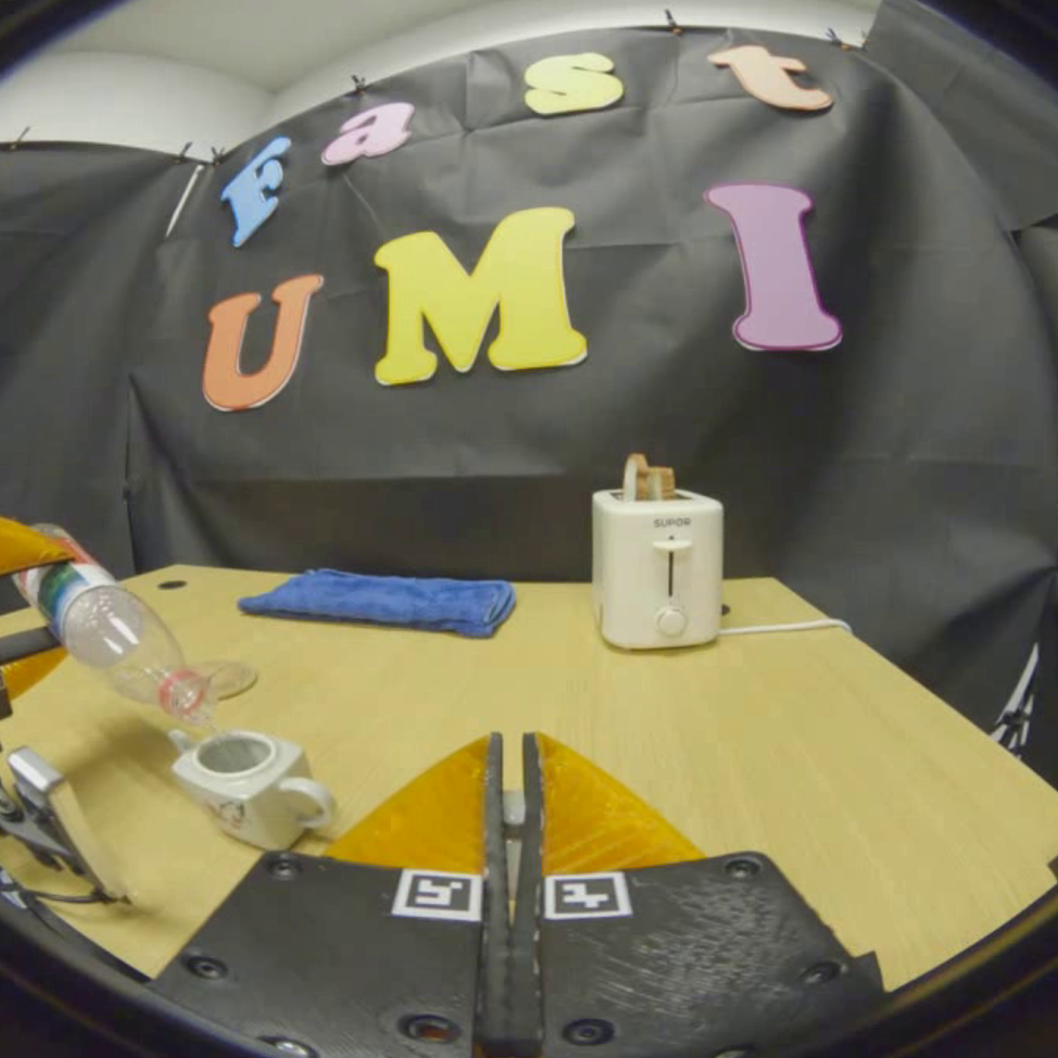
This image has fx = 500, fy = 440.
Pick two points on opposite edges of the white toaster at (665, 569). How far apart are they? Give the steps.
True size ≈ 12.4 cm
Opposite edges: (594, 569), (721, 569)
Apparent size = 721 - 594 = 127 px
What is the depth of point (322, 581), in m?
0.671
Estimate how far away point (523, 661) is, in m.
0.458
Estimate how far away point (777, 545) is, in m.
0.638
